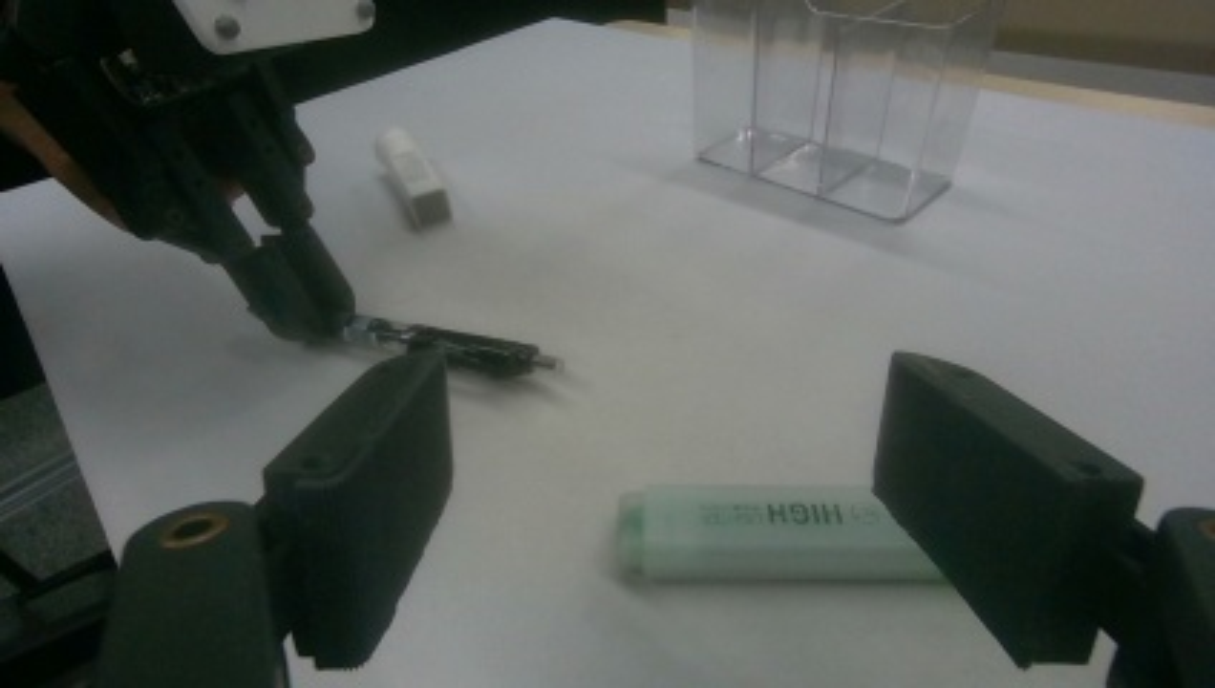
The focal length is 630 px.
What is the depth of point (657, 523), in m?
0.163
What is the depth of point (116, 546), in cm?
19.2
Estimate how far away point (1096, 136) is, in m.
0.342
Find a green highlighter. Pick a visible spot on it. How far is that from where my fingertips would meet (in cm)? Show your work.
Where the fingertips would meet: pixel (655, 380), depth: about 11.2 cm
Green highlighter: pixel (775, 531), depth: about 15.8 cm
Ahead = object depth - fingertip depth = 15.8 - 11.2 = 4.6 cm
Right of the fingertips: about 3.4 cm
Down from the fingertips: about 4.1 cm
Total distance = sqrt(ahead^2 + right^2 + down^2) = sqrt(4.6^2 + 3.4^2 + 4.1^2) = 7.0 cm
